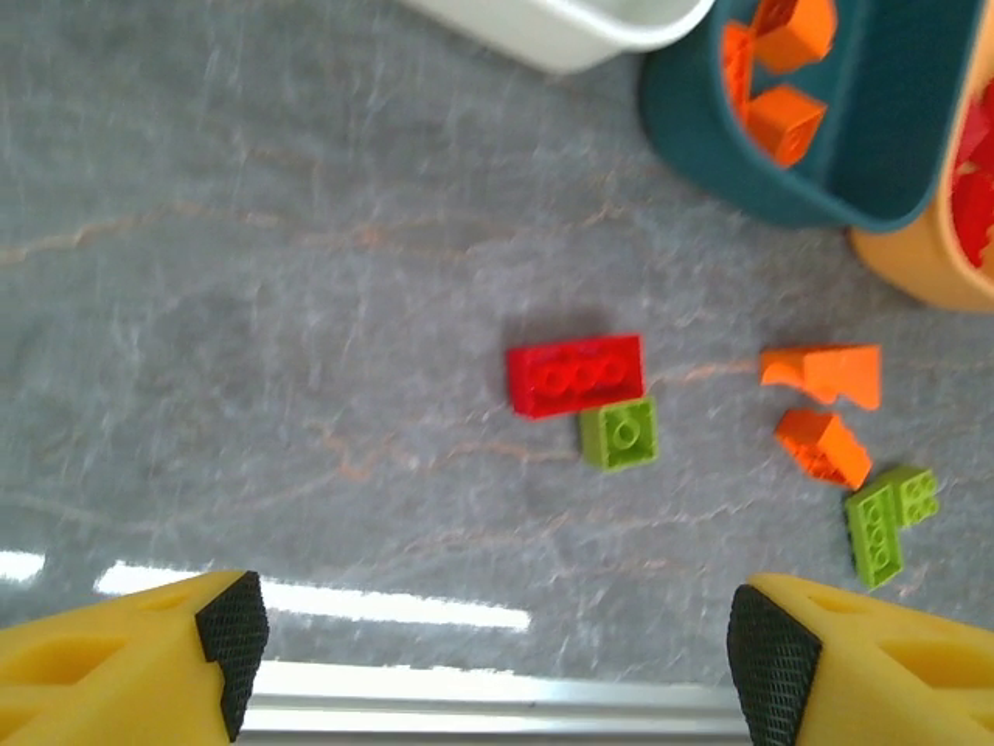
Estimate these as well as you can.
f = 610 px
- Suppose the red brick @ 575,375 got nudged directly away from the lime L-piece @ 889,521. Would it move to the left or right in the image?
- Left.
- Interpolating halfway from the lime L-piece @ 889,521 toward the red brick @ 575,375, is the new point to the right or left of where you started?
- Left.
- If the wrist camera were remounted upside down, on which side of the lime square @ 620,434 would the gripper show up in its photos, right or left?
- Right.
- With y measured upward from the image's bottom edge, which of the lime L-piece @ 889,521 or the red brick @ 575,375 comes first when sorting by y descending?
- The red brick.
